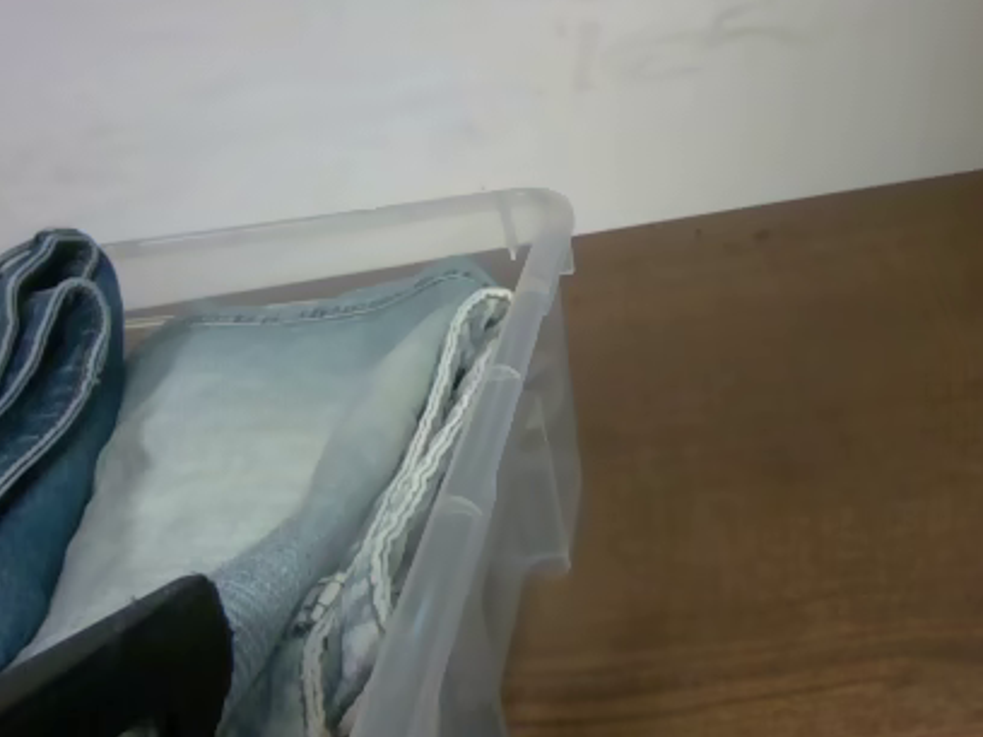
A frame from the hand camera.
Give the lateral move that would center the gripper on the container @ (295, 261). No need to be exact. -> 14 cm left
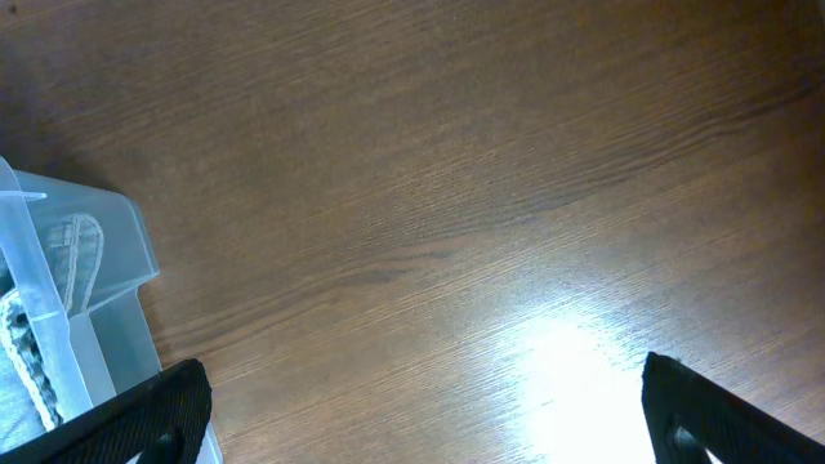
Give the lateral move that would center the gripper on the container @ (96, 346). No need to be exact. -> 16 cm left
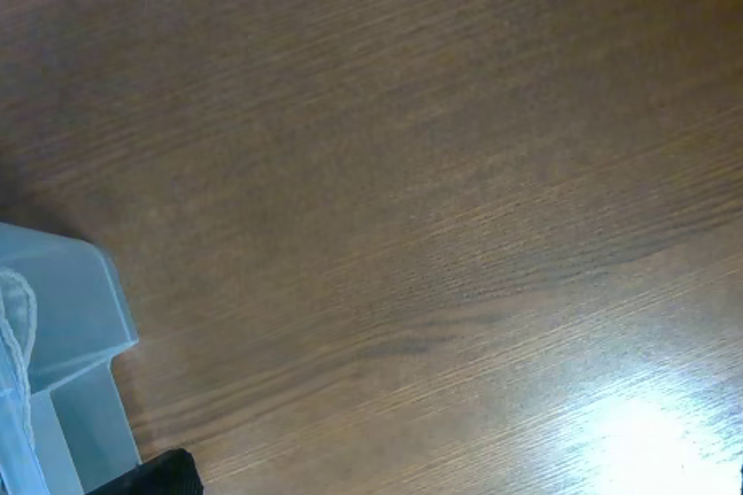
Give the lateral move that would center the gripper on the container @ (84, 453). No need to be exact. -> 22 cm left
